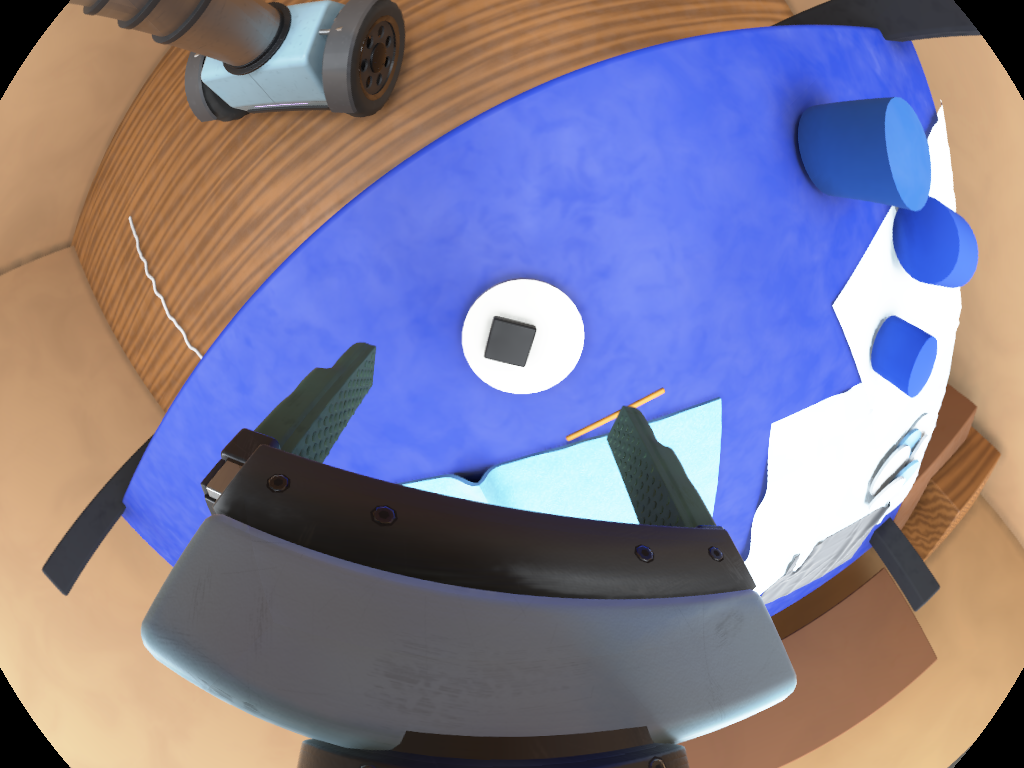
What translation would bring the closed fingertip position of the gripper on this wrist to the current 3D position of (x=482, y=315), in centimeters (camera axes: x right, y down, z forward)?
(-1.7, -5.9, 12.1)

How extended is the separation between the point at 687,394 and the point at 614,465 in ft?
0.350

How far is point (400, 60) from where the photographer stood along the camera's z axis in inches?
25.74

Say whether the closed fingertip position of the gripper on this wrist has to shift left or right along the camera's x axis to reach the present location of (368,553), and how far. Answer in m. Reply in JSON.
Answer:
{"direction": "left", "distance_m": 0.017}

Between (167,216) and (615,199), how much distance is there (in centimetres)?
163.0

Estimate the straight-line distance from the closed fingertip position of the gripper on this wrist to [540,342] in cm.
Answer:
14.2

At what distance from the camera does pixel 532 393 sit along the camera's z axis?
0.317 meters

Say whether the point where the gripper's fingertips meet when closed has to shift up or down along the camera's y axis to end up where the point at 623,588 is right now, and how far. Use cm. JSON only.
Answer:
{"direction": "down", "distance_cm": 3.1}

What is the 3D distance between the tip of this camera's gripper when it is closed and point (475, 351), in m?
0.141

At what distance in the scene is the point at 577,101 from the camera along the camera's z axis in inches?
7.92

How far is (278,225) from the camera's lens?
2.929 feet

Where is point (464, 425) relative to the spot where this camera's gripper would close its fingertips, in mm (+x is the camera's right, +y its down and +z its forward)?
(-39, 34, 179)

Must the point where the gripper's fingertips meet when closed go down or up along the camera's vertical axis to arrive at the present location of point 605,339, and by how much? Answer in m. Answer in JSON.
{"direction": "up", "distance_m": 0.043}

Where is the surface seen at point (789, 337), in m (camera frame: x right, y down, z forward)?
(0.297, -0.050, 0.294)

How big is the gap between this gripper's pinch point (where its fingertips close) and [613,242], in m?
0.177

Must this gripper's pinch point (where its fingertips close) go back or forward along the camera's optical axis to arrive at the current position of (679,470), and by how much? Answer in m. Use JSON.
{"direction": "back", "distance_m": 0.035}

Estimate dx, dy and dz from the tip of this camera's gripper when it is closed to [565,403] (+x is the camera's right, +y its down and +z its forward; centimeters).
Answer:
(5.5, 1.3, 17.1)

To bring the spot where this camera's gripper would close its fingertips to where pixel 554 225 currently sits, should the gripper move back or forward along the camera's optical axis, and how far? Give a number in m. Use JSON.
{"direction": "forward", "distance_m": 0.096}

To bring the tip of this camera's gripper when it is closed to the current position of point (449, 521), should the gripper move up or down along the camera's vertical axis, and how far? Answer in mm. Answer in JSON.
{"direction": "down", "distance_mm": 19}

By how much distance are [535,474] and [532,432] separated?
0.052m
